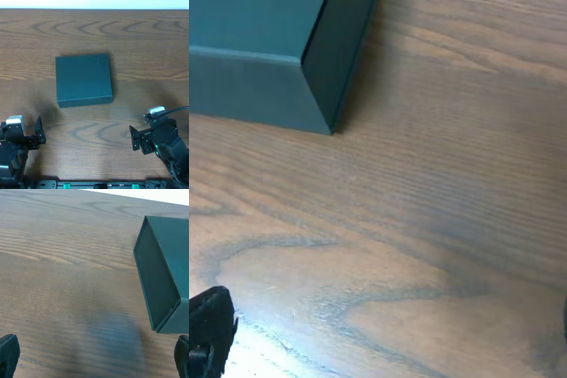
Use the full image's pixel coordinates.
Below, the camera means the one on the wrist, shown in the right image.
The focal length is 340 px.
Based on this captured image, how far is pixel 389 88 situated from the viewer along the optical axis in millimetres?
292

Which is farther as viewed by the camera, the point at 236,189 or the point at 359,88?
the point at 359,88

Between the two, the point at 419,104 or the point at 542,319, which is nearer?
the point at 542,319

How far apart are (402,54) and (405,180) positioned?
0.401ft

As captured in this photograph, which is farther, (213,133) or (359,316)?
(213,133)

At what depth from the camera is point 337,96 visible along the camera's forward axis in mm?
271

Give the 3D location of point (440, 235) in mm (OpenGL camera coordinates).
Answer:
(45, -33, -243)

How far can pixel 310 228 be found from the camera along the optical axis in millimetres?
253

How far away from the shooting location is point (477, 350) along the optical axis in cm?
21.4

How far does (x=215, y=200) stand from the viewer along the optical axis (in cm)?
26.7

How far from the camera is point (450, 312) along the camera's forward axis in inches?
8.82

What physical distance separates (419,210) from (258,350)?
5.63 inches

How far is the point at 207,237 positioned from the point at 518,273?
22.5 centimetres

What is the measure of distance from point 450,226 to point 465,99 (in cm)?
11.1

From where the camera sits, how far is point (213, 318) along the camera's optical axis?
8.8 centimetres

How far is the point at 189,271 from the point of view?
0.249 meters

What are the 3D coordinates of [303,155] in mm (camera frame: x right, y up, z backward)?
(-59, 27, -275)

